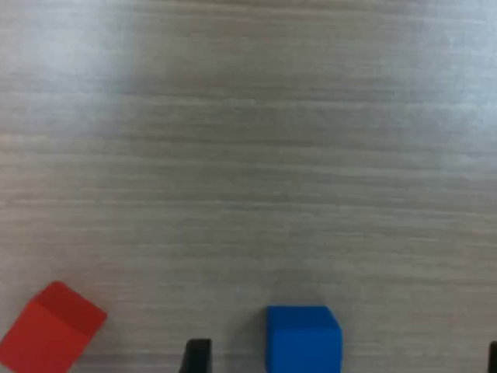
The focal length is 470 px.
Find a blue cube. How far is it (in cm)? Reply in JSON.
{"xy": [303, 340], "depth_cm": 17.3}
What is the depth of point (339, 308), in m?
0.20
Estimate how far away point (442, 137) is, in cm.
19.7
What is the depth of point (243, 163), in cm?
19.4
